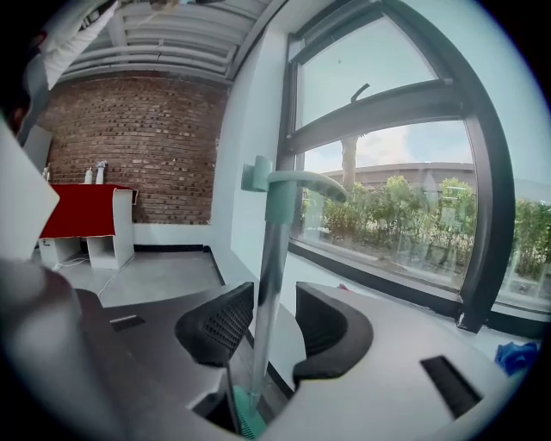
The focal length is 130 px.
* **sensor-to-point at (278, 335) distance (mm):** 302
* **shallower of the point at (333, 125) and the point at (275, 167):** point at (333, 125)
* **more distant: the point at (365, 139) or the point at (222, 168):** point at (222, 168)
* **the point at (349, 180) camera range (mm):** 499
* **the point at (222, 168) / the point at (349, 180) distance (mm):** 999
